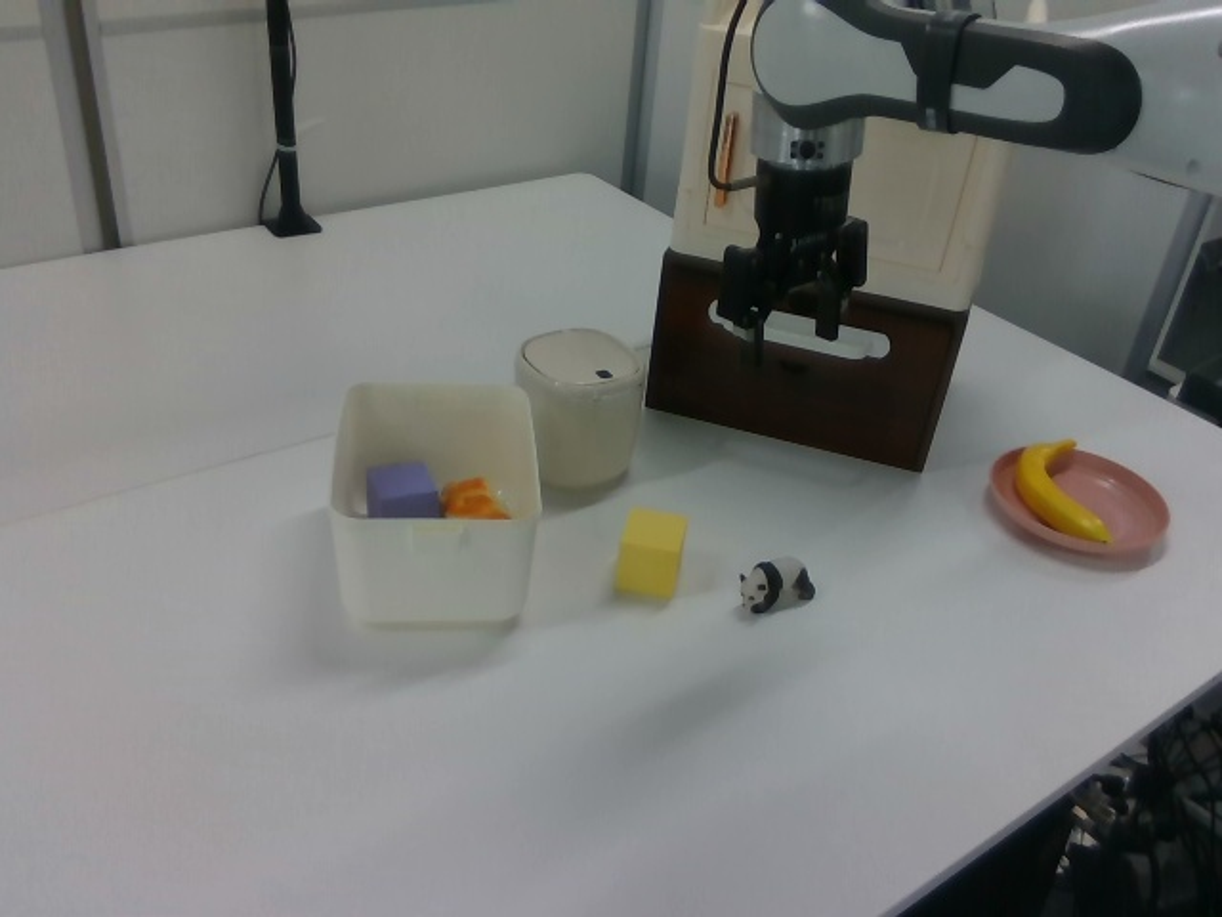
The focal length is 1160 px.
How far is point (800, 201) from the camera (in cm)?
89.5
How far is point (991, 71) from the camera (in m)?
0.652
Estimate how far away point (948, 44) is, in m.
0.665
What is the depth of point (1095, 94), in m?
0.623
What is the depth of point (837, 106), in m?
0.729
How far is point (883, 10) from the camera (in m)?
0.696
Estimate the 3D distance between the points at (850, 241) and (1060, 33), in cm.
34.6
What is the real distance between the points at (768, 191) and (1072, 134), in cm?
29.9
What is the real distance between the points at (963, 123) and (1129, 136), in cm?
9.1
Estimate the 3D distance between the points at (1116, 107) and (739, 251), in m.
0.339
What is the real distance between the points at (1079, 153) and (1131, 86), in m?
0.046
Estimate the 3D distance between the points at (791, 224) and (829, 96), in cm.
18.5
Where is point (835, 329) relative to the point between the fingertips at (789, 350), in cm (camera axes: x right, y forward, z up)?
4.1, 1.0, 1.9
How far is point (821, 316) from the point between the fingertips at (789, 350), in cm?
4.8
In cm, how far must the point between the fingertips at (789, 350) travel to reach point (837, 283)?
6.9
